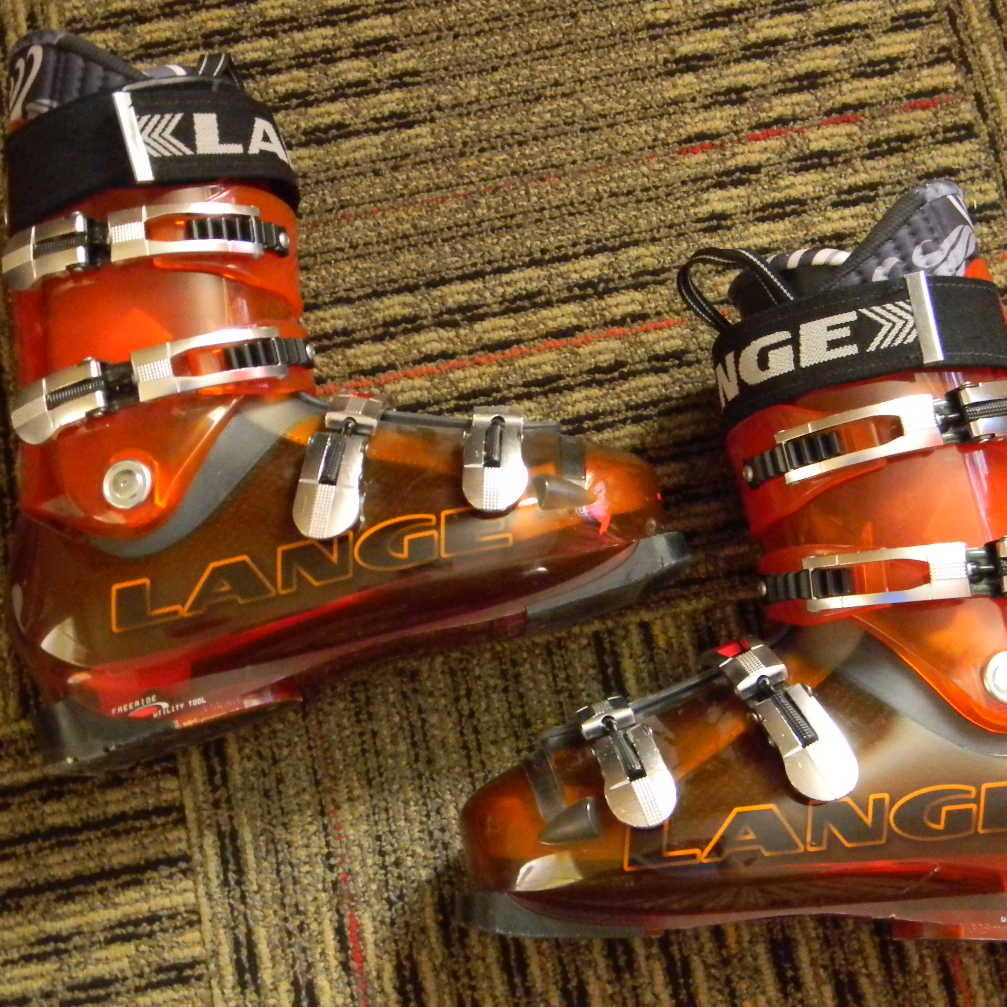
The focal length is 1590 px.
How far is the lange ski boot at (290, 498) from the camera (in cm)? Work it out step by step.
Endpoints: (66, 33), (66, 772)
Physical size: about 37.1 cm
Size in pixels = 772 - 33 = 739 px
Distance = focal length * physical size / size in pixels = 1590 * 37.1 / 739 = 79.8 cm
